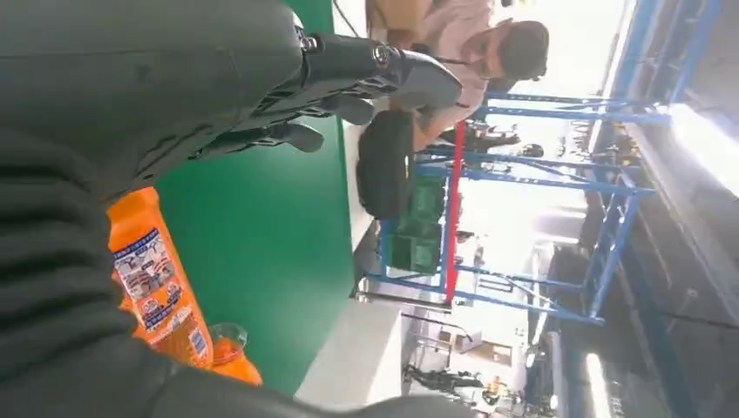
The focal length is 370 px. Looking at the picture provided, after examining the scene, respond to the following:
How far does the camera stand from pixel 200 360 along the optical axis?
15.31 inches

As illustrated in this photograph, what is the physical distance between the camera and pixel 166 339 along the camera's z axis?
346 mm

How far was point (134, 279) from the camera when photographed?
1.021ft

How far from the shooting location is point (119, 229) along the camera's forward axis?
0.955 feet

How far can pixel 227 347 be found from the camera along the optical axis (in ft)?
1.62

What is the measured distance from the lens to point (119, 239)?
0.29 meters

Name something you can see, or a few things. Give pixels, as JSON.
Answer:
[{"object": "green table", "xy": [262, 245]}]
